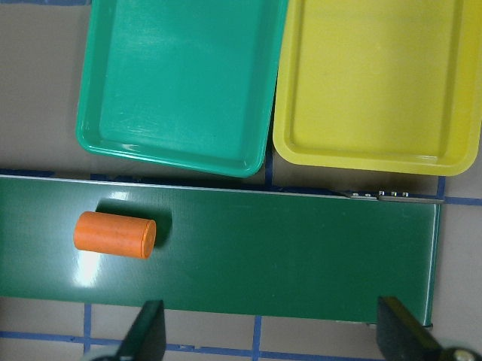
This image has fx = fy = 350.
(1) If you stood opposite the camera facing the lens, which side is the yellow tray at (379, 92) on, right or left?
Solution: Left
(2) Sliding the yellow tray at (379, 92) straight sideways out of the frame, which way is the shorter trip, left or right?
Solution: Right
